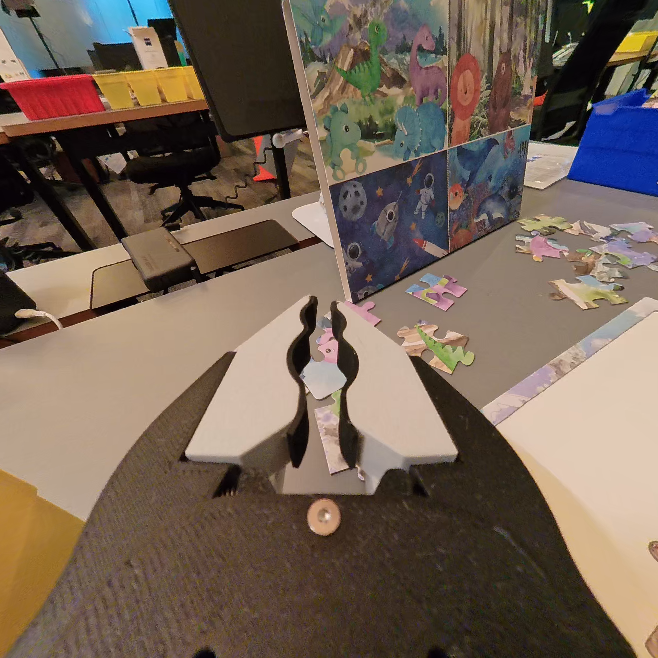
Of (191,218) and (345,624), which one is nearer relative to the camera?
(345,624)

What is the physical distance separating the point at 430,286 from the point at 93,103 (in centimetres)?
152.7

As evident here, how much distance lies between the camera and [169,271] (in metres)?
0.313

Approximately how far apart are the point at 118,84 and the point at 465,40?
1.394m

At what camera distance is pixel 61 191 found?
9.543 ft

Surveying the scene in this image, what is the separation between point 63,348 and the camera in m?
0.262

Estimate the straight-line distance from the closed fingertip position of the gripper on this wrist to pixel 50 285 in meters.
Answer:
0.392

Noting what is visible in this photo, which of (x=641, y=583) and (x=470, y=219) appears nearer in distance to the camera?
(x=641, y=583)

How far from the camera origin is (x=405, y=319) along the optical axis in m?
0.263

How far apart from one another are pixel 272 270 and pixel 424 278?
0.177 meters

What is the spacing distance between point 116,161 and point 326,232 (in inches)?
152.50

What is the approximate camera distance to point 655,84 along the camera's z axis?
324.2cm

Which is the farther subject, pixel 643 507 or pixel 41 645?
pixel 643 507

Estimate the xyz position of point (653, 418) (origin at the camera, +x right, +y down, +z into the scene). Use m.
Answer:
(0.213, 0.059, 0.182)

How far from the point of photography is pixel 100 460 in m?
0.184

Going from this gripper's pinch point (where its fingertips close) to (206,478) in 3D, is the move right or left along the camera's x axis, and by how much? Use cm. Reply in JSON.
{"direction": "left", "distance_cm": 2.7}

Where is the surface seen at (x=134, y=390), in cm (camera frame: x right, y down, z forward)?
(-15.7, 4.9, 22.3)

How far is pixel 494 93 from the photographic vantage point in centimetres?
29.0

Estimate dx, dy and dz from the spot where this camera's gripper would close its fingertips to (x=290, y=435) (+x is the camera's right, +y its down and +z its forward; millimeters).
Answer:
(-10, 41, -84)

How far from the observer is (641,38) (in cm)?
248.5

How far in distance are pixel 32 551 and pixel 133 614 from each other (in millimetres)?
130

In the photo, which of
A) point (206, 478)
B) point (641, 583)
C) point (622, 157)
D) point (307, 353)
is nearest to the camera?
point (206, 478)

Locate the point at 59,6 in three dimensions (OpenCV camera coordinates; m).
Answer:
(-3.118, -3.738, 3.198)

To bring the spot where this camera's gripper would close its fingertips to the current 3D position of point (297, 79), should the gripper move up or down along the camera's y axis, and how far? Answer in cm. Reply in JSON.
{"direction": "up", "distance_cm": 16.4}

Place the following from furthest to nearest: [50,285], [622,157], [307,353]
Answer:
[622,157], [50,285], [307,353]

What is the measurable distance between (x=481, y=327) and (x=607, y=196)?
0.393 m

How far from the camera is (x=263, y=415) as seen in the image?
7.4 cm
